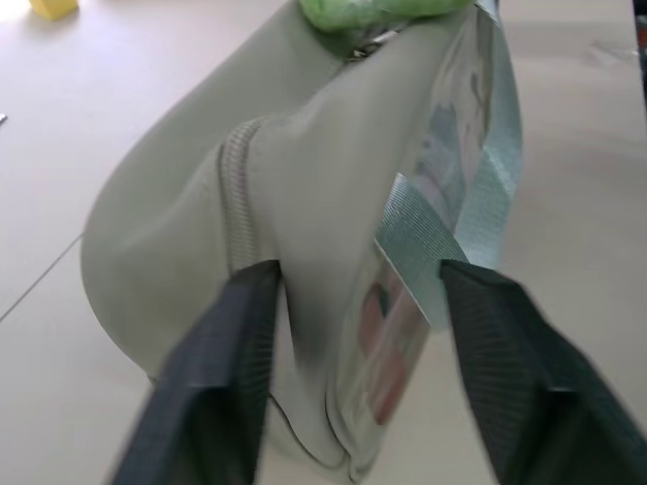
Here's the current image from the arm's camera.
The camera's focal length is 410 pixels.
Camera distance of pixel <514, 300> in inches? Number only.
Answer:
2.9
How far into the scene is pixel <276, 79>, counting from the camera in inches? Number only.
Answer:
6.0
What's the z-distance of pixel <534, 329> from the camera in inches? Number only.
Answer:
2.7
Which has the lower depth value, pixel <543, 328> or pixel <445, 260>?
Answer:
pixel <543, 328>
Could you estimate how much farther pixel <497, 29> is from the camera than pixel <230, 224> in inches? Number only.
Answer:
4.1
